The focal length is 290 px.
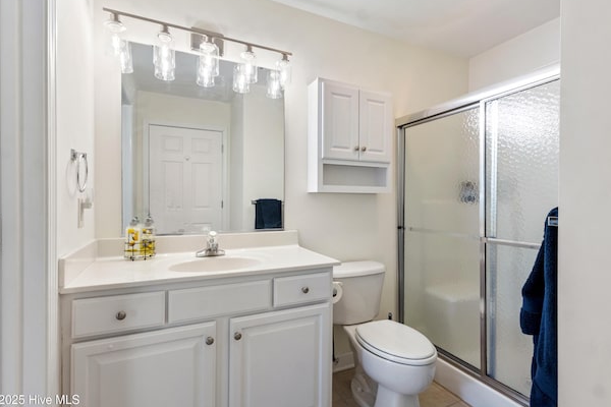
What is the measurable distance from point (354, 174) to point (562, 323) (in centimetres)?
154

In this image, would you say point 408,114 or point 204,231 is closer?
point 204,231

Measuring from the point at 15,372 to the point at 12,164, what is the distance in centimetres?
55

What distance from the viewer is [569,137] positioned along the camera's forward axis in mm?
683

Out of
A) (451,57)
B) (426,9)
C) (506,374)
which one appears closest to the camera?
(506,374)

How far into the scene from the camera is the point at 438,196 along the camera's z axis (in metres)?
2.04

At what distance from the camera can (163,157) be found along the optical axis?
64.5 inches

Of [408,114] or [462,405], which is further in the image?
[408,114]

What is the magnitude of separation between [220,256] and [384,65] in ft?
5.99

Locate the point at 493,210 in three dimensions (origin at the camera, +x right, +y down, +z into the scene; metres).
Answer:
(1.09, 0.04, 1.67)

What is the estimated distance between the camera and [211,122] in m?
1.73

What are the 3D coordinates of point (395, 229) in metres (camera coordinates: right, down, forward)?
(0.71, 0.20, 2.29)

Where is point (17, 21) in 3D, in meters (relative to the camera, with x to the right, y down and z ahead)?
(-0.76, -0.48, 0.80)

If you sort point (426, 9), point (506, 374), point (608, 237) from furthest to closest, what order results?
point (426, 9)
point (506, 374)
point (608, 237)

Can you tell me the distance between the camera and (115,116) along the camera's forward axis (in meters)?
1.54

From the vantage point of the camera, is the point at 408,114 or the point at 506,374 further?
the point at 408,114

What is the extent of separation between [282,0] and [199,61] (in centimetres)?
68

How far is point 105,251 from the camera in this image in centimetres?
148

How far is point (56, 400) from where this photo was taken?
96 centimetres

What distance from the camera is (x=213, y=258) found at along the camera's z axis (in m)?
1.56

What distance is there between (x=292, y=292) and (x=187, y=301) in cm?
45

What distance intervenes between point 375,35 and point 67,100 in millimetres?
1980

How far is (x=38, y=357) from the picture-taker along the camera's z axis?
82 centimetres
